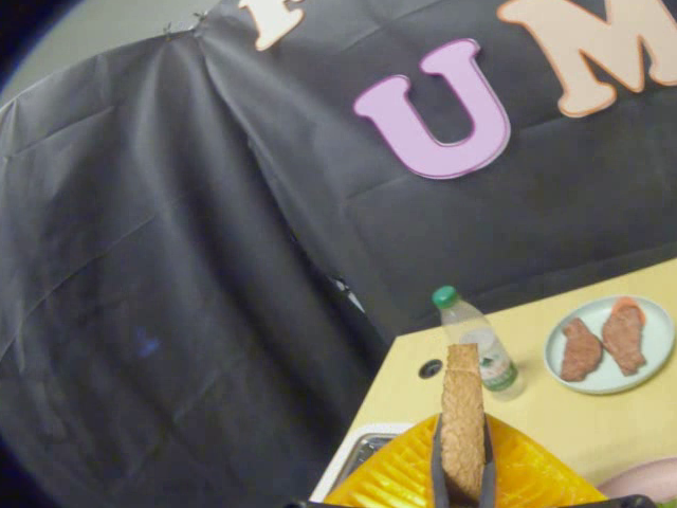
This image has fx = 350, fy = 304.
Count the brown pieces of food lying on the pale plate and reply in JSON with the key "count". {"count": 2}
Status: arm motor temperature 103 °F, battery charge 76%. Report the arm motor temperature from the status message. 103 °F
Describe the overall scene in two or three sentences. A gripper with orange-yellow fingers holds a brown, rough-textured strip above a yellow tabletop. On the table are a clear plastic bottle and a pale plate with brown pieces of food. Behind it hangs a dark sheet decorated with large cut-out letters.
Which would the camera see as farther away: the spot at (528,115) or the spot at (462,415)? the spot at (528,115)
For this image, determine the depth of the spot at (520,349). 52.2 centimetres
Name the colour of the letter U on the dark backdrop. The letter U is light purple.
